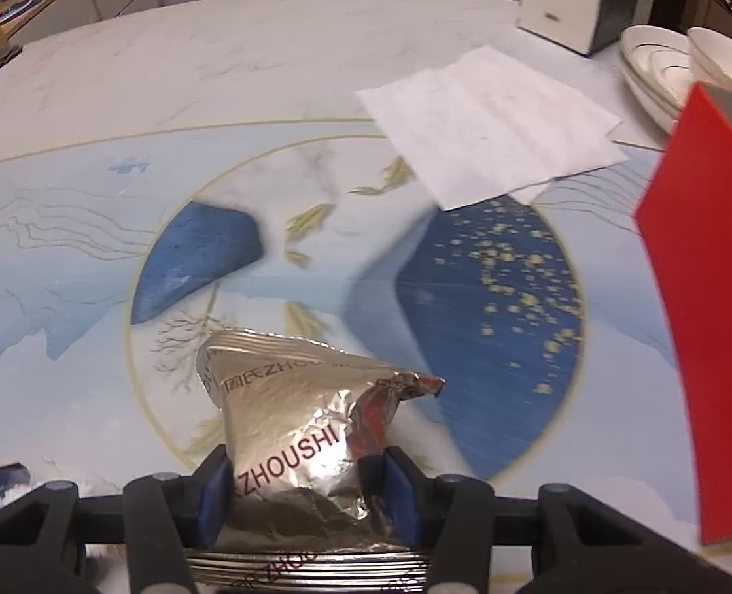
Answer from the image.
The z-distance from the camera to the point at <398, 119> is 13 inches.
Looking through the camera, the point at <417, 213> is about 11 inches away.
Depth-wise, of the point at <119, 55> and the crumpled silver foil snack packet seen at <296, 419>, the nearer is the crumpled silver foil snack packet seen at <296, 419>.
